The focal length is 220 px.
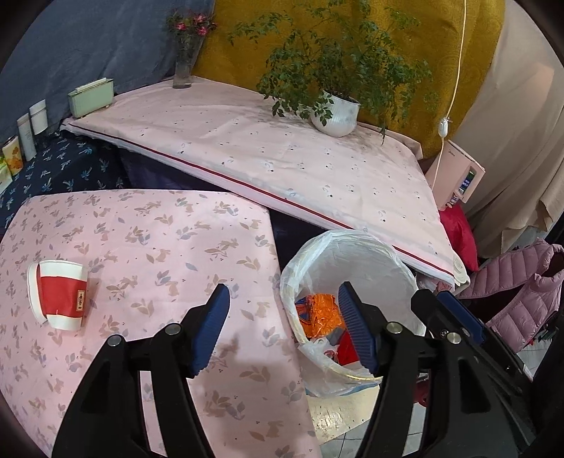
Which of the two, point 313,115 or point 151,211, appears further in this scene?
point 313,115

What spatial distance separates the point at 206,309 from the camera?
0.301 ft

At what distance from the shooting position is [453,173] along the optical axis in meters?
0.563

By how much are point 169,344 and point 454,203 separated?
1036mm

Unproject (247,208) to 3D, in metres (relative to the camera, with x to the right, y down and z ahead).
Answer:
(-0.065, -0.037, 0.395)

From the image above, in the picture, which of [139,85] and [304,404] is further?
[139,85]

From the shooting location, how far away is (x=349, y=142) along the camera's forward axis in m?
0.666

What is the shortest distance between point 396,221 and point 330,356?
0.308 m

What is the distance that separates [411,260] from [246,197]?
345mm

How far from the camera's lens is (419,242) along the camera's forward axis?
1.252 feet

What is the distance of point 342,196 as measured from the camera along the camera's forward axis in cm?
42.5

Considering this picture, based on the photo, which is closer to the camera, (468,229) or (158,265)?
(158,265)

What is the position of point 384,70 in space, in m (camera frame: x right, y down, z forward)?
(0.362, -0.566, 0.560)

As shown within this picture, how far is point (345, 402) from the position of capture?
0.376 metres

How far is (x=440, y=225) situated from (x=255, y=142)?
1.739 ft

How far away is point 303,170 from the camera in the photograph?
0.460 meters

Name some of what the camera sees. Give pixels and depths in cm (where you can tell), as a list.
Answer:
- pink floral tablecloth (148, 247): 28.3 cm
- white bag (355, 257): 40.0 cm
- pink cloth (282, 154): 48.9 cm
- green box (92, 97)
- flower vase (184, 67): 74.1 cm
- potted plant (336, 109): 58.3 cm

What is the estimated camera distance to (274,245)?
35.7 cm
